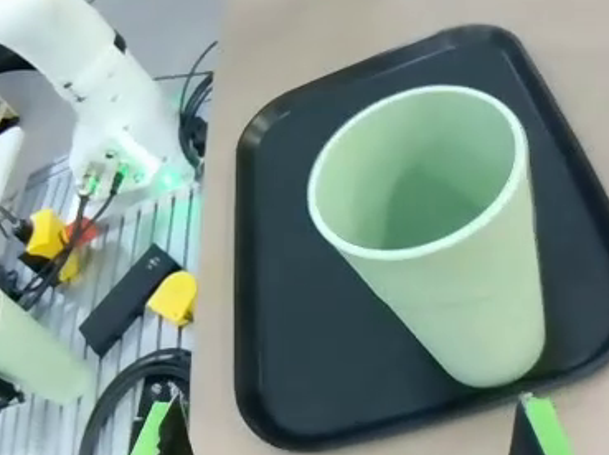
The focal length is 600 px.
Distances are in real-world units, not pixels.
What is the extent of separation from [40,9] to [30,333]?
14.43 inches

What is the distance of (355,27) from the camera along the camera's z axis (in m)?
0.596

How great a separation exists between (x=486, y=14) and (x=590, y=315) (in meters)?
0.325

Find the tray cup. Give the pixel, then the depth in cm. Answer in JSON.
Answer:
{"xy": [443, 251], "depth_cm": 19.9}

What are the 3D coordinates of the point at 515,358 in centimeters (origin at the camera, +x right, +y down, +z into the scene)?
(10.9, 6.8, 29.4)

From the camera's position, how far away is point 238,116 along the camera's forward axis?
1.927ft

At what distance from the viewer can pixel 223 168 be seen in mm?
548

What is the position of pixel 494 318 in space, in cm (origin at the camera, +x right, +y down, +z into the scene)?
(8.2, 4.0, 25.0)

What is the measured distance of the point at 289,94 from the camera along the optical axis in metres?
0.547

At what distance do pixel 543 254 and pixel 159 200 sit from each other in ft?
1.897

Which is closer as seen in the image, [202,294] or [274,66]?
[202,294]

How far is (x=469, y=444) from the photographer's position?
30.7cm

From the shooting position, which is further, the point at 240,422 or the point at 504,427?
the point at 240,422

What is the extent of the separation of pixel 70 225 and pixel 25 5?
0.318m

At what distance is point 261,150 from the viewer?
0.534 meters

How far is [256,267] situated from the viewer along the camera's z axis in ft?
1.488

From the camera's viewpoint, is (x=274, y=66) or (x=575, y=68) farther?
(x=274, y=66)

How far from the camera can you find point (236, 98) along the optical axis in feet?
2.002
